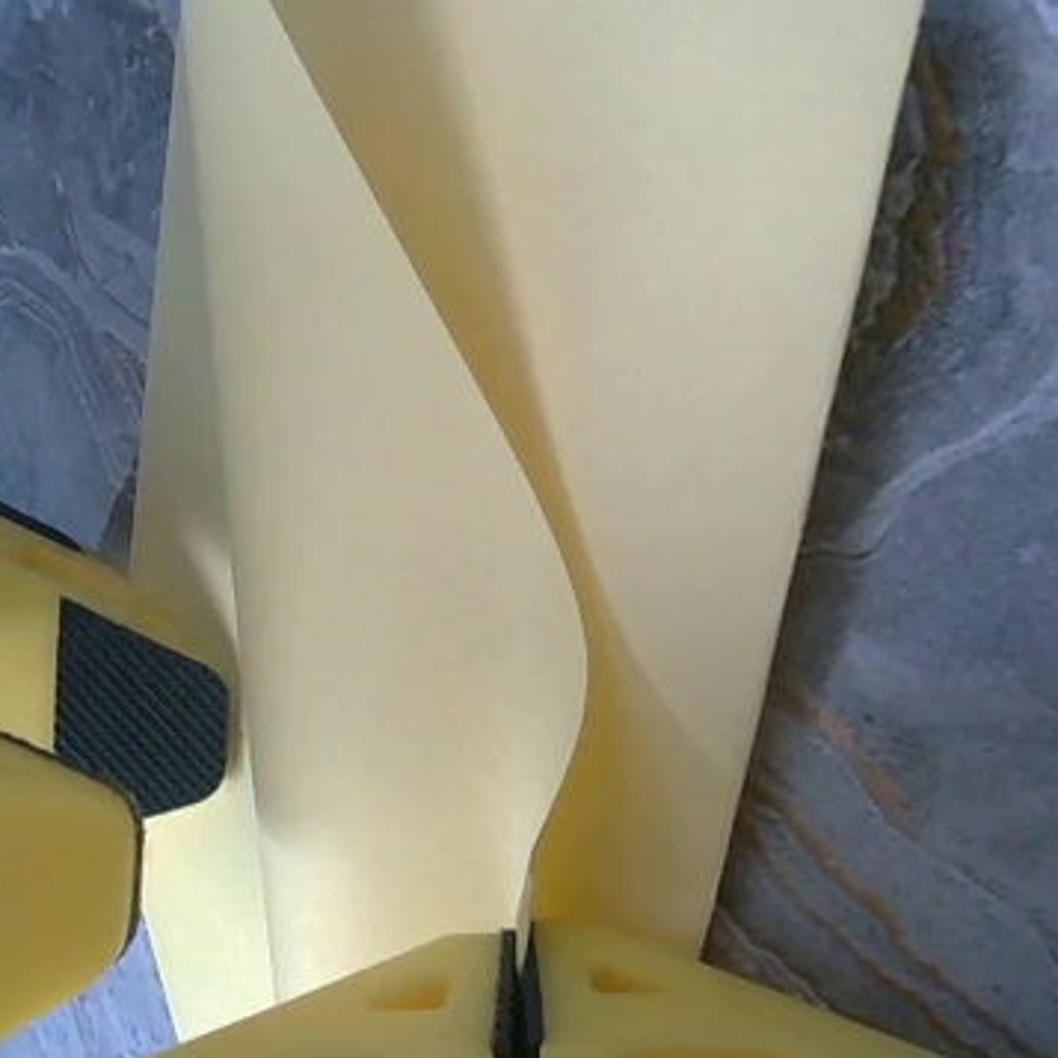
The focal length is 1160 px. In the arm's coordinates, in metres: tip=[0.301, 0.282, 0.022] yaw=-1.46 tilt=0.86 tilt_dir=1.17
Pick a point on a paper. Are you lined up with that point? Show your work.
Paper: at (446, 336)
Going straight down, the gripper lands at: (589, 950)
Gap right in the picture ≈ -0.007 m
Gap up in the picture ≈ 0.053 m
Picture right, in the arm's axes = (cos(yaw), sin(yaw)) = (cos(-1.46), sin(-1.46)) = (0.111, -0.994)
Picture up, in the arm's axes = (-sin(yaw), cos(yaw)) = (0.994, 0.111)
Move = gap right × picture right + gap up × picture up = -0.007 × (0.111, -0.994) + 0.053 × (0.994, 0.111) = (0.052, 0.013) m
Goal = tip + move = (0.301, 0.282) + (0.052, 0.013) = (0.353, 0.295) m
Distance to move = √(0.052² + 0.013²) = 0.054 m
Lined up (within 0.02 m)? 0.054 ≥ 0.02, so no
